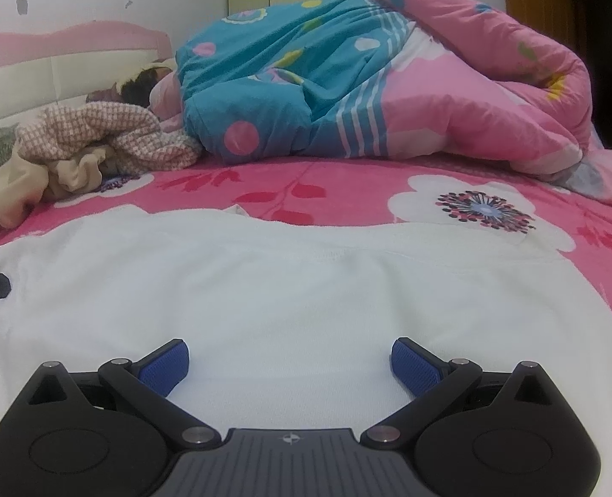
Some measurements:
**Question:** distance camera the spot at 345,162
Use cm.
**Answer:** The spot at 345,162 sits about 49.6cm away.

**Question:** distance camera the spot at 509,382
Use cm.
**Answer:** The spot at 509,382 sits about 6.9cm away.

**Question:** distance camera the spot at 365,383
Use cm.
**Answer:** The spot at 365,383 sits about 11.8cm away.

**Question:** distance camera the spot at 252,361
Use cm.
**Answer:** The spot at 252,361 sits about 13.2cm away.

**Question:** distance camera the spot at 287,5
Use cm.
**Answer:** The spot at 287,5 sits about 68.8cm away.

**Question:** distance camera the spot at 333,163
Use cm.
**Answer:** The spot at 333,163 sits about 49.3cm away.

